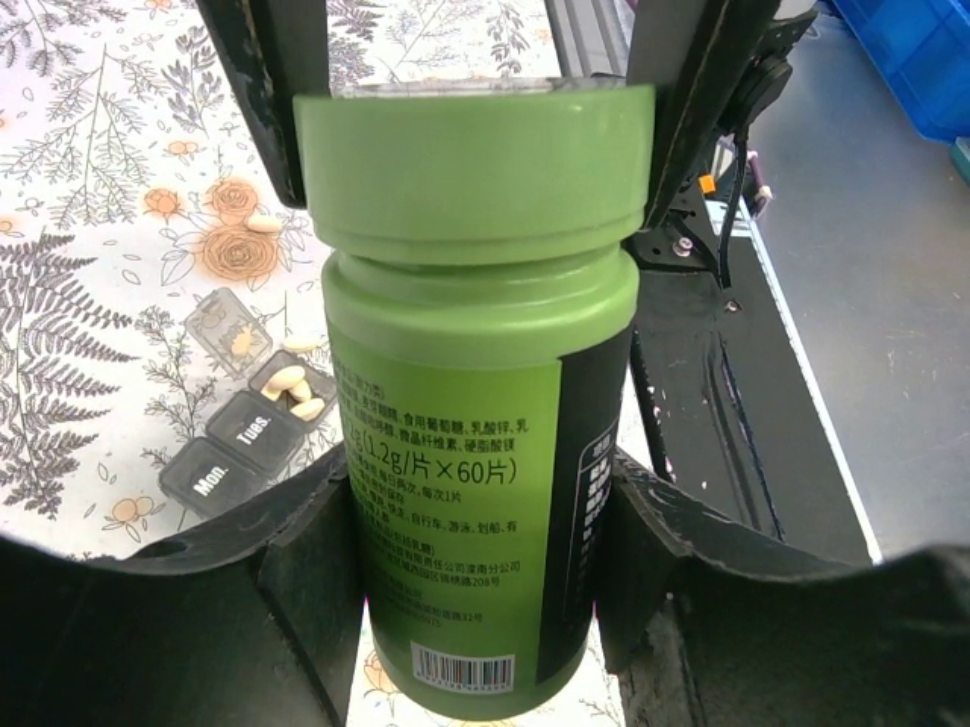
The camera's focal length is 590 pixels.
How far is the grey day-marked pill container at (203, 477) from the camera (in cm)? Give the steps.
Real size ≈ 2.7 cm
Edge pixels: (192, 509), (229, 455)
Size in pixels = √((229 − 192)² + (509 − 455)²) = 65 px
Distance from the camera = focal length × real size ÷ size in pixels = 590 × 2.7 ÷ 65 = 24.5 cm
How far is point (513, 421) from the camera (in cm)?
8.0
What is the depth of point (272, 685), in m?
0.07
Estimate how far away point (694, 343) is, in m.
0.39
